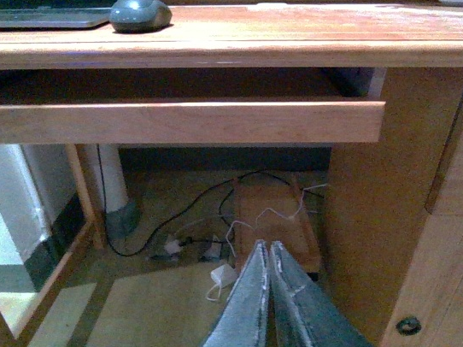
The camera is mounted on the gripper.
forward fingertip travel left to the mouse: 36.3 cm.
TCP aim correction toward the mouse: Left 12.6 cm / up 3.8 cm.
